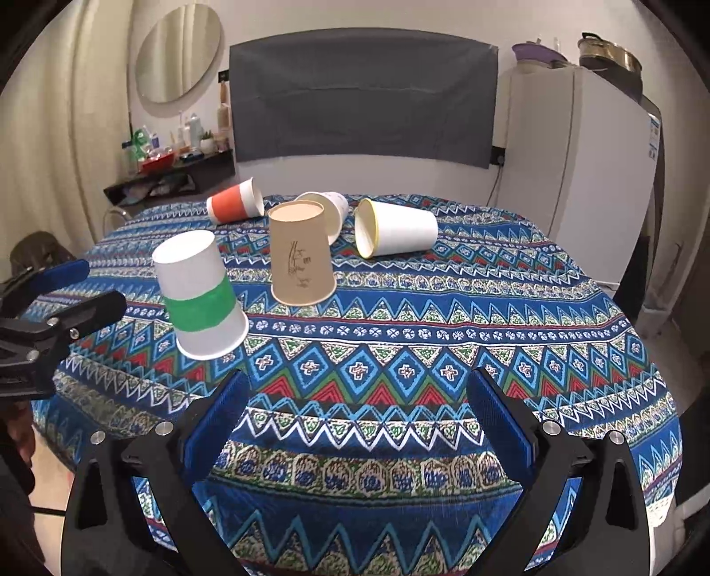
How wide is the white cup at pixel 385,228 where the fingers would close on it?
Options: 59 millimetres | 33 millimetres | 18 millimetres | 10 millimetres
59 millimetres

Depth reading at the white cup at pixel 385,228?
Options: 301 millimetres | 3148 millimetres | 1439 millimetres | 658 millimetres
301 millimetres

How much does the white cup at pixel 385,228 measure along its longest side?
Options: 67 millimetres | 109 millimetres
109 millimetres

